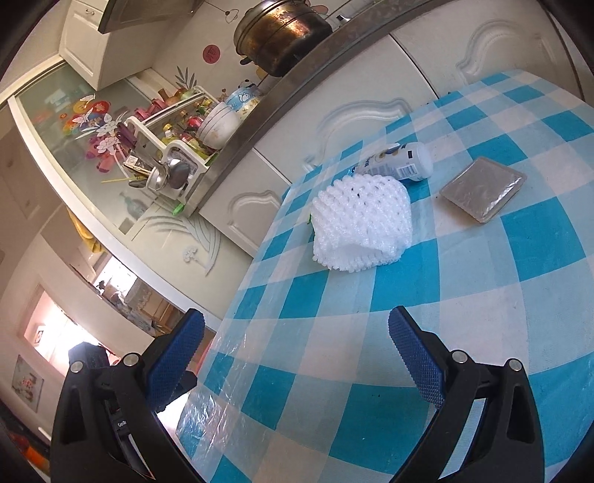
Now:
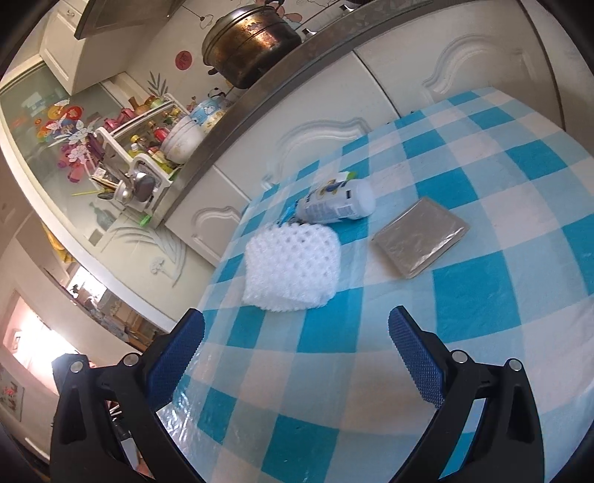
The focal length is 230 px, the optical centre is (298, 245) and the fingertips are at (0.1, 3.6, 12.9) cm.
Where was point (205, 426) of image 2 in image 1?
[252, 410]
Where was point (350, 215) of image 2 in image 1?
[412, 175]
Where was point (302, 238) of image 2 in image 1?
[377, 186]
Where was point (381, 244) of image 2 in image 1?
[448, 197]
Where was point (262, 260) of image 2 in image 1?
[336, 208]
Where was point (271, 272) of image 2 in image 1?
[349, 218]
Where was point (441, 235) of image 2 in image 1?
[503, 184]
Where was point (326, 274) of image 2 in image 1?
[403, 222]
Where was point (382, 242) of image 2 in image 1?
[449, 195]
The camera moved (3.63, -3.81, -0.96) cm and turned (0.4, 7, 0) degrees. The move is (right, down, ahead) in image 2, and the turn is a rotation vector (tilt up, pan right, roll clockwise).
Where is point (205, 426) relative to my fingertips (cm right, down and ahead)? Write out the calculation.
In image 1: (252, 410)
Lens distortion: too large to triangulate
Estimated depth ≈ 17.4 cm
Right of the camera ≈ -10.0 cm
Down from the camera ≈ 19.5 cm
From the fingertips = (right, down, depth) - fingertips = (-10.0, 19.5, 17.4) - (0.1, 3.6, 12.9) = (-10.1, 15.9, 4.5) cm
Would the fingertips close on that exact spot? no
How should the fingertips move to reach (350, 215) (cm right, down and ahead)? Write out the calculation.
In image 1: (412, 175)
Lens distortion: too large to triangulate
Estimated depth ≈ 22.4 cm
Right of the camera ≈ 5.2 cm
Down from the camera ≈ -3.1 cm
From the fingertips = (right, down, depth) - fingertips = (5.2, -3.1, 22.4) - (0.1, 3.6, 12.9) = (5.1, -6.7, 9.5) cm
Would the fingertips close on that exact spot? no
